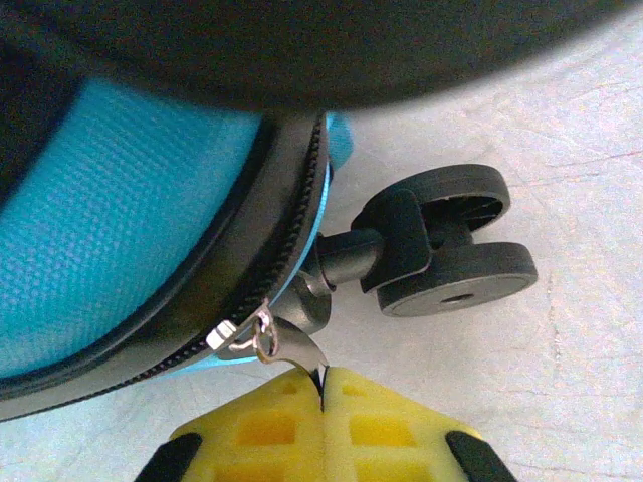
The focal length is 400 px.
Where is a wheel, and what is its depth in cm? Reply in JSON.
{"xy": [472, 275], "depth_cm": 12.3}
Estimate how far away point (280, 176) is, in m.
0.069
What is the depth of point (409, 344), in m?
0.175
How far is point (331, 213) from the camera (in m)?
0.203
